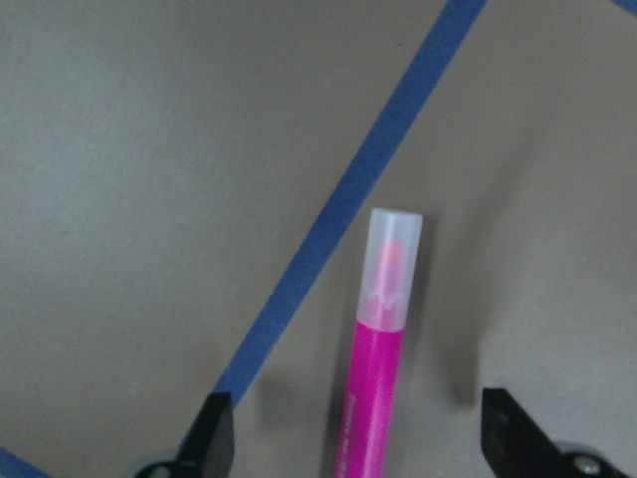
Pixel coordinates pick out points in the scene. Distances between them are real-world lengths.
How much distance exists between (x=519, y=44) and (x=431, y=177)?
0.151 feet

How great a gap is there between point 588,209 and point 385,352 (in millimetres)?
76

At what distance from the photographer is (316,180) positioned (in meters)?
0.147

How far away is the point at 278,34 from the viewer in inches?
5.54

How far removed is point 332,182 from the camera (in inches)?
5.76

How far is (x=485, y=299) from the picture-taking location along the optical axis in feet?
0.486

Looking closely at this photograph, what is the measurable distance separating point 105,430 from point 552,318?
0.158m

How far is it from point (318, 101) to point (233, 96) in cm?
2.7

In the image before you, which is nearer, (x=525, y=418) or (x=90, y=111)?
(x=525, y=418)

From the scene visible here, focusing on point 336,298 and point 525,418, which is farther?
point 336,298

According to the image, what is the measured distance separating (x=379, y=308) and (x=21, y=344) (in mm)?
126

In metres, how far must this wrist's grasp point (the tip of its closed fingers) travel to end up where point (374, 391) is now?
0.018

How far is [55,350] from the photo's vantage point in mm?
162

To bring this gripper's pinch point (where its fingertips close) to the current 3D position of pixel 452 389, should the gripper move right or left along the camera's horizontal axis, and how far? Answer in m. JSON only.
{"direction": "right", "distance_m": 0.032}

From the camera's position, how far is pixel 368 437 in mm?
147

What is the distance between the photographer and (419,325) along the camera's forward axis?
15.1 cm

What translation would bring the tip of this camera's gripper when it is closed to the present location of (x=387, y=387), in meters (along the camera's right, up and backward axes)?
(0.009, 0.011, 0.014)

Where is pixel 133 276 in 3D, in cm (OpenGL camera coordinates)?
(-6.3, -1.3, -15.5)

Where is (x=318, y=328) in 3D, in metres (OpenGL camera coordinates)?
(-0.001, -0.030, -0.154)

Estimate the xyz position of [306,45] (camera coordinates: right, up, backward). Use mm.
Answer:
(-4, 59, -141)

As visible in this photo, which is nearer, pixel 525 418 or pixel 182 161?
pixel 525 418

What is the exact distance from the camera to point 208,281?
0.154 metres

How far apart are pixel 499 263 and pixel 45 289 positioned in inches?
5.97

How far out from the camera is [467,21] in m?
0.136

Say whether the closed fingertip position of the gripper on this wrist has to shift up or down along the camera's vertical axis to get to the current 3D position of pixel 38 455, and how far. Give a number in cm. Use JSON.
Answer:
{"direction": "down", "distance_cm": 2.2}
